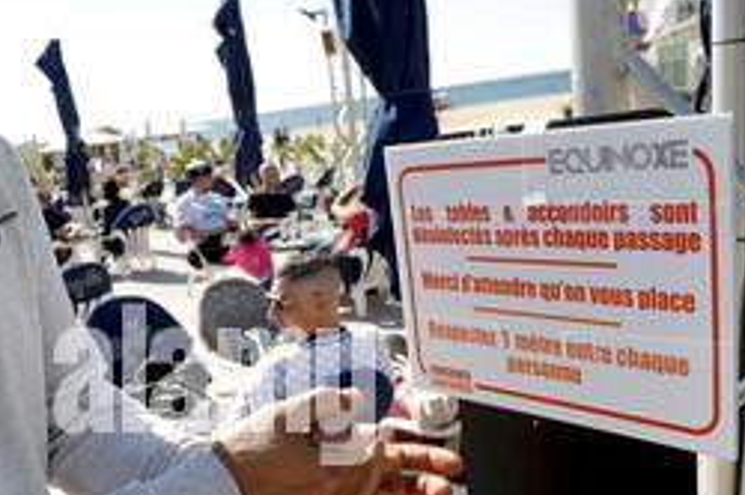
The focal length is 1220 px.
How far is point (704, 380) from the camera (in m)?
1.219
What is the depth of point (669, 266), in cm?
121.8
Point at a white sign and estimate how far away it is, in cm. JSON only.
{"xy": [579, 275], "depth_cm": 127.9}
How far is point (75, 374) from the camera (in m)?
1.562
